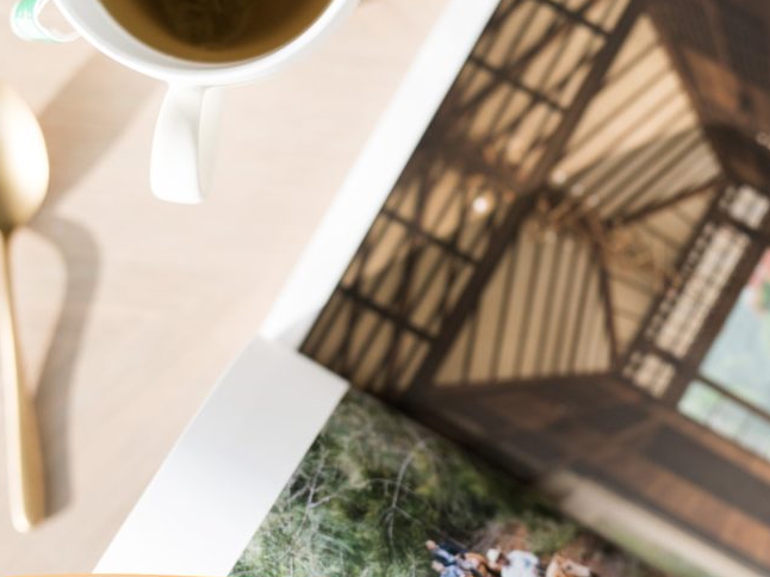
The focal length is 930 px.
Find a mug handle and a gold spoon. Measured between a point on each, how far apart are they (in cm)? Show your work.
Mug handle: pixel (185, 143), depth ≈ 23.6 cm
Gold spoon: pixel (6, 203), depth ≈ 29.4 cm
Gap across the image ≈ 7.6 cm
Depth gap = 29.4 - 23.6 = 5.8 cm
Straight-line distance = sqrt(gap across the image^2 + depth gap^2) = sqrt(7.6^2 + 5.8^2) = 9.6 cm
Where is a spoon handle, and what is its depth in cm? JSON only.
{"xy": [19, 415], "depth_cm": 29.1}
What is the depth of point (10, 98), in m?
0.29
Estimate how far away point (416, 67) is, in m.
0.30
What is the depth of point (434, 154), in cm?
30.7
